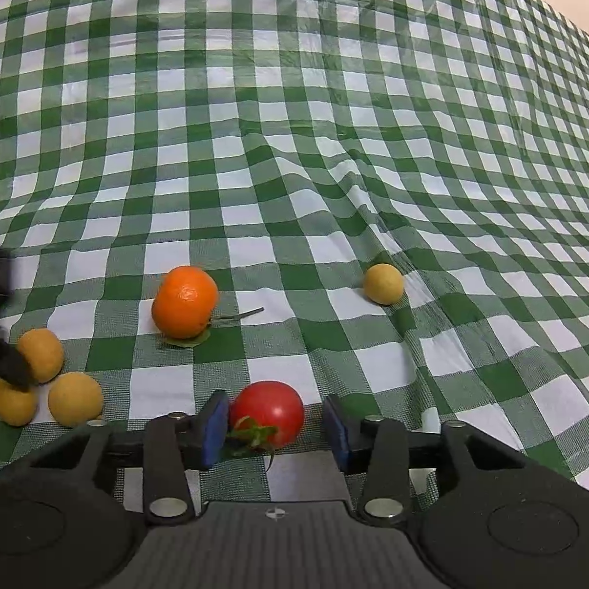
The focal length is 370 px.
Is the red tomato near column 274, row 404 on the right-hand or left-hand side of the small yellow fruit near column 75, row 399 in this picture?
right
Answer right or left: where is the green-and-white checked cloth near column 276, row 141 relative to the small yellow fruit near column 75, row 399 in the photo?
right
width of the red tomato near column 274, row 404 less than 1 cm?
no
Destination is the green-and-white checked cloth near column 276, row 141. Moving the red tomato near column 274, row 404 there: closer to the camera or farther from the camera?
farther
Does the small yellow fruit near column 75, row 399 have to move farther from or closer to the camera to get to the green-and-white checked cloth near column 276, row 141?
farther
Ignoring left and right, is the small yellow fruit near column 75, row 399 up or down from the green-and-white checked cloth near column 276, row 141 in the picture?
down
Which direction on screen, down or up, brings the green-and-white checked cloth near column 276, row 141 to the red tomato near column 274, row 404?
down
